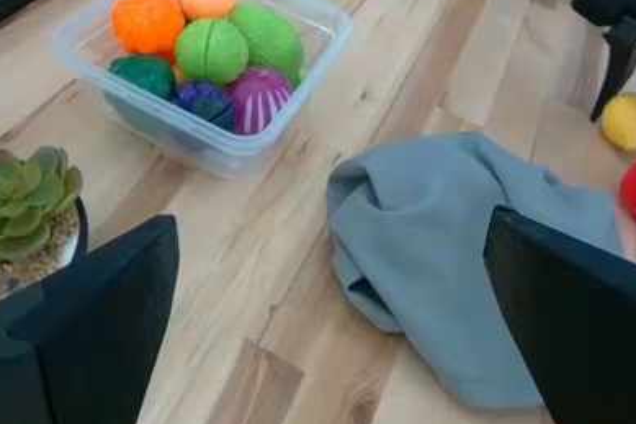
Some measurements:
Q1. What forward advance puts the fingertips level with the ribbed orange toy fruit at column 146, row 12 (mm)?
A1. 285

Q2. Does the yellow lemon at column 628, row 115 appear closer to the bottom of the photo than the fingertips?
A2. no

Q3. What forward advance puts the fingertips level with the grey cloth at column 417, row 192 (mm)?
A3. 208

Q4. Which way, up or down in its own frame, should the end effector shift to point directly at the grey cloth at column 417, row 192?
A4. down

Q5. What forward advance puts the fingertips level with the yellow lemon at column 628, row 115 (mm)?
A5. 333

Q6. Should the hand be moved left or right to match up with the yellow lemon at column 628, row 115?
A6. right

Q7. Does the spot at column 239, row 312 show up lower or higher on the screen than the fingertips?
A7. lower

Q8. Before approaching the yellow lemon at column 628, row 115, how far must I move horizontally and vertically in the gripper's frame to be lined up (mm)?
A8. right 286, down 75

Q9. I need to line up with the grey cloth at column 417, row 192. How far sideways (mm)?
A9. right 76

